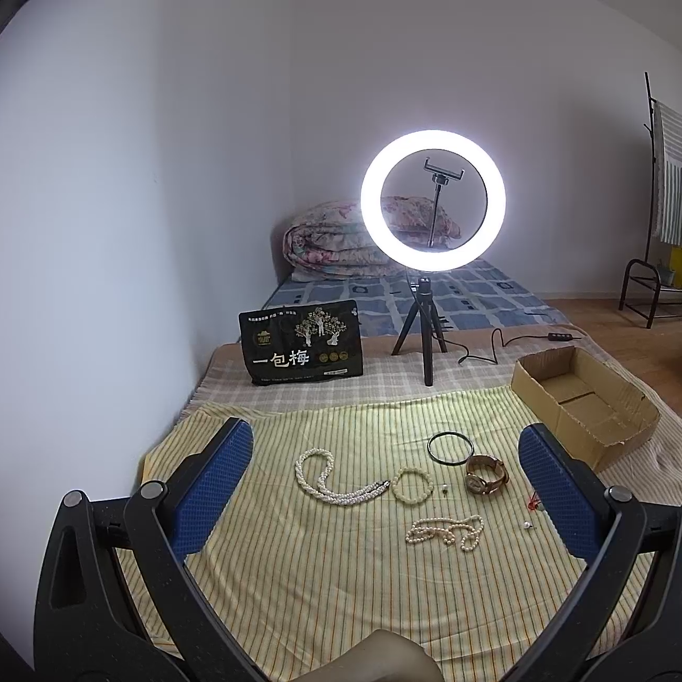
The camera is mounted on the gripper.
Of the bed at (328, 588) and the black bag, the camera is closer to the bed.
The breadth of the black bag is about 14.7 cm.
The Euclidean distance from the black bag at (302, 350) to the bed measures 43.7 cm.
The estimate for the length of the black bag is 23.6 cm.
